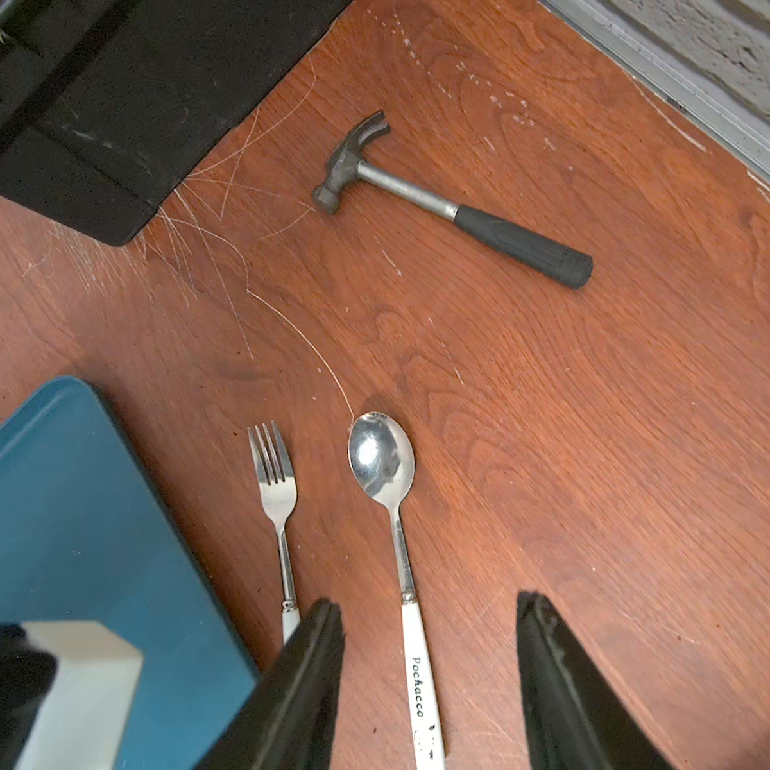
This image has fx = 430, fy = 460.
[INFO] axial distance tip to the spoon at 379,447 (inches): 5.1
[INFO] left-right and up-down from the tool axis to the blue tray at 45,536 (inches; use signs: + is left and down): 10.2, 4.9
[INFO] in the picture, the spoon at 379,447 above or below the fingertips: above
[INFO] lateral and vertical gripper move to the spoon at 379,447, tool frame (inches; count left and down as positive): 1.3, 1.8
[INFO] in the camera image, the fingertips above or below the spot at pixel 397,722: above
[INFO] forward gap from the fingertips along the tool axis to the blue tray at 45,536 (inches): 5.7
